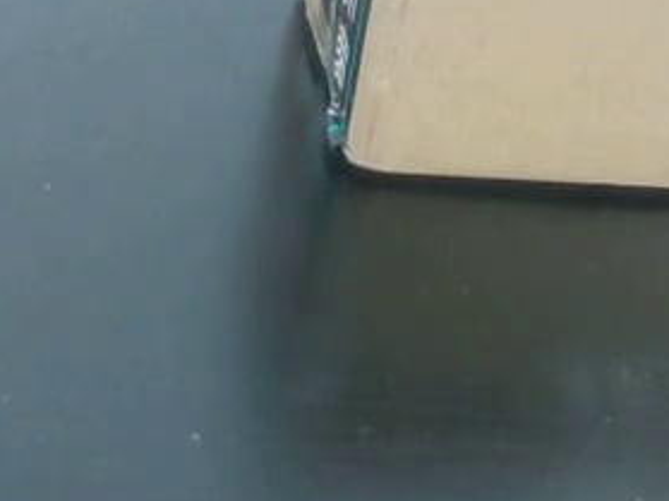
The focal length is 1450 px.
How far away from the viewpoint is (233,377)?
1.091 feet

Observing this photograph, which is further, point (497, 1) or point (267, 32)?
point (267, 32)

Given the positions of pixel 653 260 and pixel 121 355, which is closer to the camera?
pixel 121 355

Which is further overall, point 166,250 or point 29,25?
point 29,25

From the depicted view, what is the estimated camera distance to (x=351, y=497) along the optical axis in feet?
1.01

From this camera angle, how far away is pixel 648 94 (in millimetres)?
402

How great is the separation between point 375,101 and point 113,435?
0.419 ft

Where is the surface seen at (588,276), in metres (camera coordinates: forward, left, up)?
(0.388, -0.068, -0.007)

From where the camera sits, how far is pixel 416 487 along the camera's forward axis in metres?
0.31

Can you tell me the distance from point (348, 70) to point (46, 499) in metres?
0.16

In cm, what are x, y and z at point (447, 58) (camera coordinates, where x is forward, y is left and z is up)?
(38.6, -3.0, 5.0)

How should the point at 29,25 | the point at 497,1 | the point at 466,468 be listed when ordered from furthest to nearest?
the point at 29,25 > the point at 497,1 > the point at 466,468

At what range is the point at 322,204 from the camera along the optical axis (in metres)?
0.40

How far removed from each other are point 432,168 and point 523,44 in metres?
0.04

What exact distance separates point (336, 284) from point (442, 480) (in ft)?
0.23

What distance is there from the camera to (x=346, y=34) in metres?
0.41

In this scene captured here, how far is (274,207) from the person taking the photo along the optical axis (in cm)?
39.1

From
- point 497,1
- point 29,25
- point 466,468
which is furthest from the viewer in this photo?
point 29,25

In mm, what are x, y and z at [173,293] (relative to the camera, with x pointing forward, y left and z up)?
(354, 39, -11)

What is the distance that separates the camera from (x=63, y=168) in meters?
0.39

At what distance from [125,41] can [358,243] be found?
0.369 feet

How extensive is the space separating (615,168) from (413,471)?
0.14 m

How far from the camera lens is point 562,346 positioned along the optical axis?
1.189 ft
